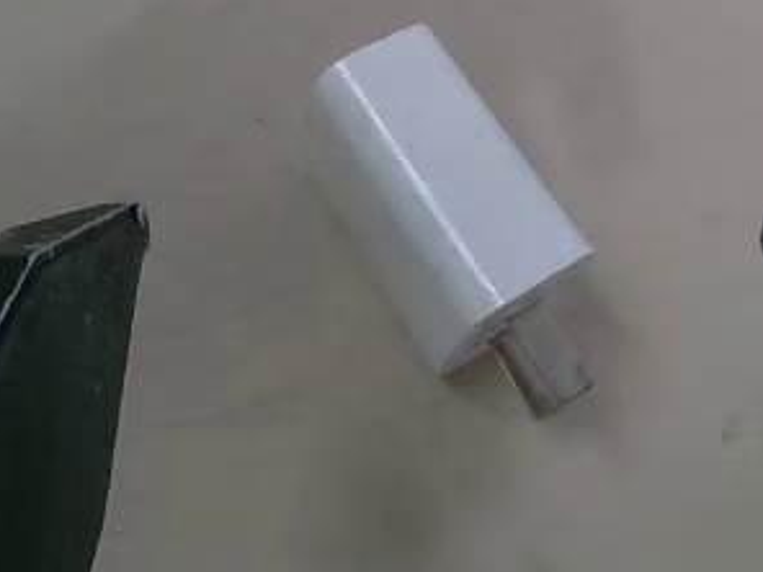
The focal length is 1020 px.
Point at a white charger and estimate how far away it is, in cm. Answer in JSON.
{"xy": [462, 235], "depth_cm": 15.4}
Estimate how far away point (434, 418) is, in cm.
16.7
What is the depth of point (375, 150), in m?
0.16
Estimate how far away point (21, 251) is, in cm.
7.9
